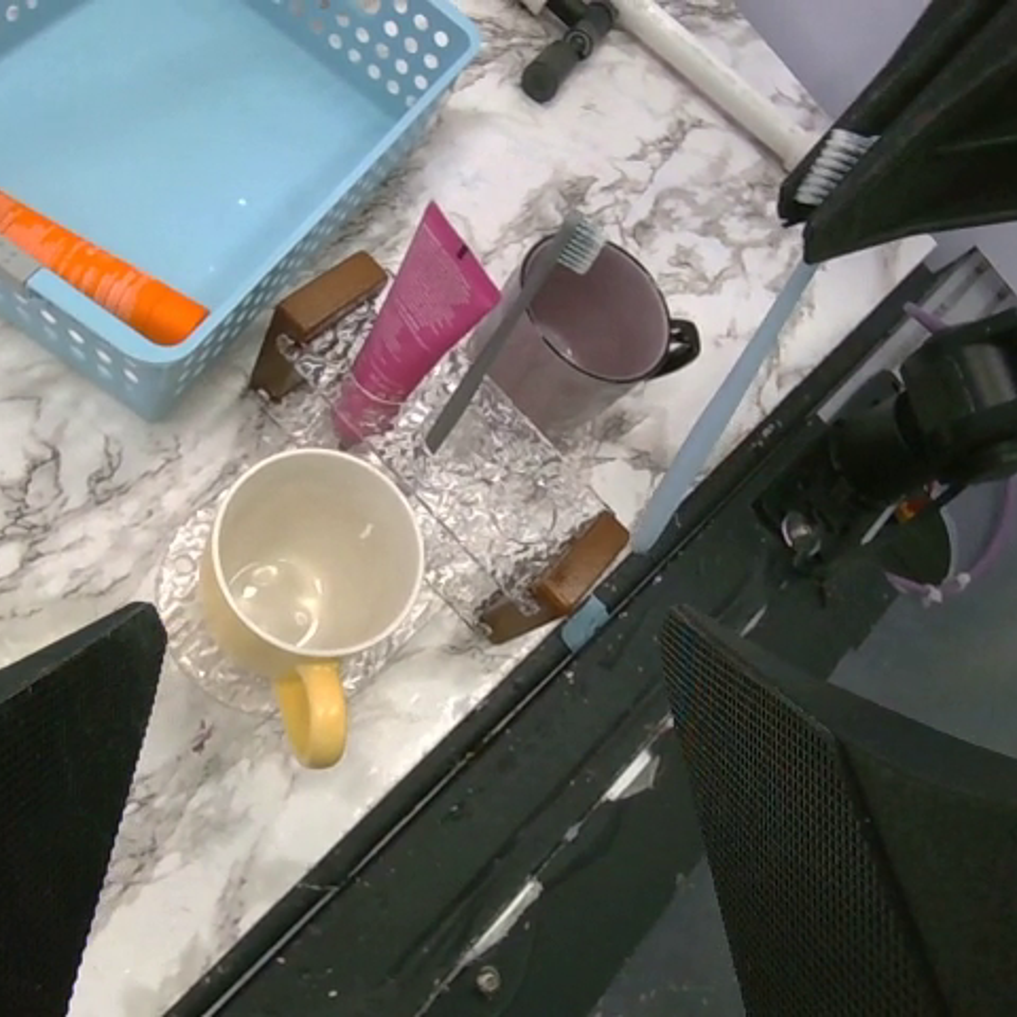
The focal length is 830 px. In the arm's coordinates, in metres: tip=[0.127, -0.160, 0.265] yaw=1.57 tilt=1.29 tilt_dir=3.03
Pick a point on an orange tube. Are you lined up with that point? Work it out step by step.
Orange tube: pixel (128, 291)
Spot straight below the gripper: (222, 765)
Gap right in the picture ≈ -0.070 m
Gap up in the picture ≈ 0.213 m
Picture right, in the arm's axes = (cos(yaw), sin(yaw)) = (cos(1.57), sin(1.57)) = (0.001, 1.000)
Picture up, in the arm's axes = (-sin(yaw), cos(yaw)) = (-1.000, 0.001)
Move = gap right * picture right + gap up * picture up = -0.070 * (0.001, 1.000) + 0.213 * (-1.000, 0.001) = (-0.213, -0.070) m
Goal = tip + move = (0.127, -0.160) + (-0.213, -0.070) = (-0.086, -0.230) m
Distance to move = sqrt((-0.213)^2 + (-0.070)^2) = 0.224 m
Lined up (within 0.02 m)? 0.224 >= 0.02, so no
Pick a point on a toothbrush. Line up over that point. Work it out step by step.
Toothbrush: pixel (579, 242)
Spot straight below the gripper: (222, 765)
Gap right in the picture ≈ 0.083 m
Gap up in the picture ≈ 0.164 m
Picture right, in the arm's axes = (cos(yaw), sin(yaw)) = (cos(1.57), sin(1.57)) = (0.001, 1.000)
Picture up, in the arm's axes = (-sin(yaw), cos(yaw)) = (-1.000, 0.001)
Move = gap right * picture right + gap up * picture up = 0.083 * (0.001, 1.000) + 0.164 * (-1.000, 0.001) = (-0.164, 0.083) m
Goal = tip + move = (0.127, -0.160) + (-0.164, 0.083) = (-0.037, -0.077) m
Distance to move = sqrt((-0.164)^2 + 0.083^2) = 0.184 m
Lined up to begin with (within 0.02 m)? 0.184 >= 0.02, so no
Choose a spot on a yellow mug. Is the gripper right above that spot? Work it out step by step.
Yellow mug: pixel (310, 562)
Spot straight below the gripper: (222, 765)
Gap right in the picture ≈ 0.030 m
Gap up in the picture ≈ 0.093 m
Picture right, in the arm's axes = (cos(yaw), sin(yaw)) = (cos(1.57), sin(1.57)) = (0.001, 1.000)
Picture up, in the arm's axes = (-sin(yaw), cos(yaw)) = (-1.000, 0.001)
Move = gap right * picture right + gap up * picture up = 0.030 * (0.001, 1.000) + 0.093 * (-1.000, 0.001) = (-0.093, 0.030) m
Goal = tip + move = (0.127, -0.160) + (-0.093, 0.030) = (0.034, -0.130) m
Distance to move = sqrt((-0.093)^2 + 0.030^2) = 0.098 m
Lined up (within 0.02 m)? 0.098 >= 0.02, so no
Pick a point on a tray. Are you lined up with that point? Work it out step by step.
Tray: pixel (202, 136)
Spot straight below the gripper: (222, 765)
Gap right in the picture ≈ -0.048 m
Gap up in the picture ≈ 0.345 m
Picture right, in the arm's axes = (cos(yaw), sin(yaw)) = (cos(1.57), sin(1.57)) = (0.001, 1.000)
Picture up, in the arm's axes = (-sin(yaw), cos(yaw)) = (-1.000, 0.001)
Move = gap right * picture right + gap up * picture up = -0.048 * (0.001, 1.000) + 0.345 * (-1.000, 0.001) = (-0.345, -0.048) m
Goal = tip + move = (0.127, -0.160) + (-0.345, -0.048) = (-0.218, -0.208) m
Distance to move = sqrt((-0.345)^2 + (-0.048)^2) = 0.348 m
Lined up (within 0.02 m)? 0.348 >= 0.02, so no
